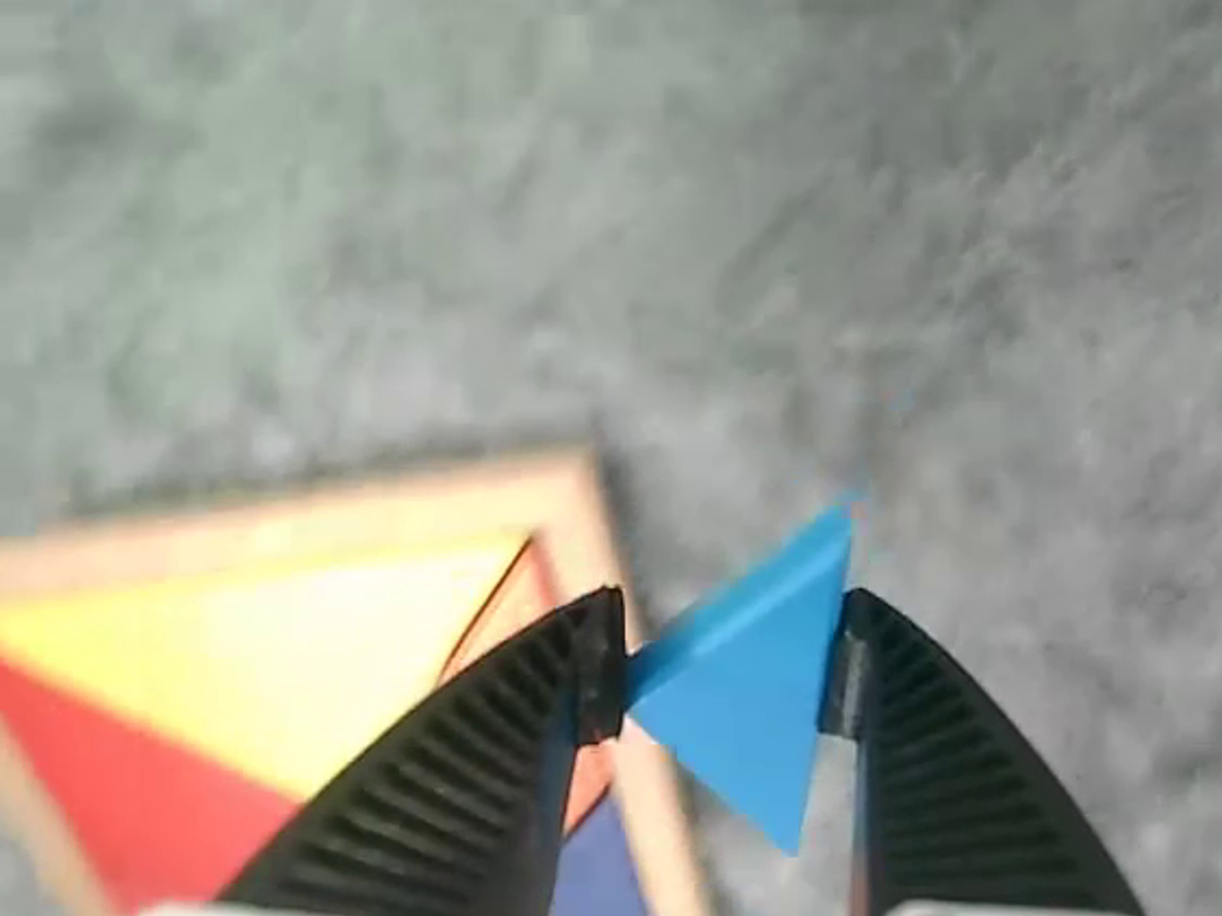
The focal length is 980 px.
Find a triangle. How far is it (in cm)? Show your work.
Position in the image: (739, 682)
Edge pixels: (643, 647), (824, 679)
Size in pixels = √((824 - 643)² + (679 - 647)²) = 184 px
Physical size ≈ 2.3 cm
Depth = focal length · physical size / size in pixels = 980 · 2.3 / 184 = 12.2 cm
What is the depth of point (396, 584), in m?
0.154
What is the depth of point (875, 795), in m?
0.092
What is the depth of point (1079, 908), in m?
0.078
